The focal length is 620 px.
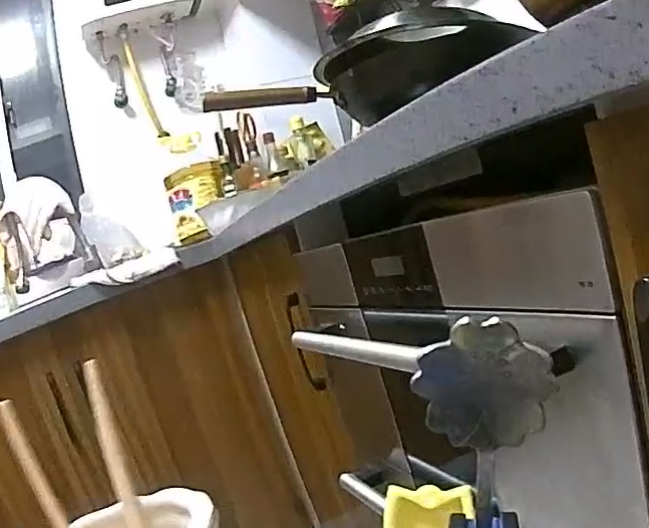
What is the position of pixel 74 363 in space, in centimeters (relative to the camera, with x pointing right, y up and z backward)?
(-52.8, -18.0, -120.5)

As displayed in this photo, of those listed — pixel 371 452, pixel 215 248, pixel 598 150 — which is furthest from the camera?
pixel 215 248

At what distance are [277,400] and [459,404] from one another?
4.001ft

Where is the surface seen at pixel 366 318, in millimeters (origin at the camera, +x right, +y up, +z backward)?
(47, -60, -682)

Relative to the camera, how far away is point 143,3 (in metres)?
1.68

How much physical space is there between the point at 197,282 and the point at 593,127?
1080mm

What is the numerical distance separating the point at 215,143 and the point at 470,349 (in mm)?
1679

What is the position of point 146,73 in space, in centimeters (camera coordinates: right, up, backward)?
(-56.7, 59.5, -180.6)

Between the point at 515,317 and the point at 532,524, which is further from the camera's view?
the point at 532,524

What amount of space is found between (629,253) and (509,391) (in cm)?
21.1

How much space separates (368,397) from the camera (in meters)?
0.76

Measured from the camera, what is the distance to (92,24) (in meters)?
1.66

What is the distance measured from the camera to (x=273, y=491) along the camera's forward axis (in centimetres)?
133.1

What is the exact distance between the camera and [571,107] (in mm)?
288

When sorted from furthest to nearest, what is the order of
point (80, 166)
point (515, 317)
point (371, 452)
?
point (80, 166), point (371, 452), point (515, 317)

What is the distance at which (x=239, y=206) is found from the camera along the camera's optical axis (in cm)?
147.2

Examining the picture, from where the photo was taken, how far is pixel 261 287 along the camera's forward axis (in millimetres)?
1264

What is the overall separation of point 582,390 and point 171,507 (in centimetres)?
28.7

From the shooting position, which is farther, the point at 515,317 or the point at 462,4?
the point at 462,4

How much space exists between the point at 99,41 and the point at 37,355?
1.04 metres

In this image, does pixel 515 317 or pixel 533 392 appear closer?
pixel 533 392

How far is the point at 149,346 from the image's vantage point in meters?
1.26

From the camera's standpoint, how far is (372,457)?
82.4cm
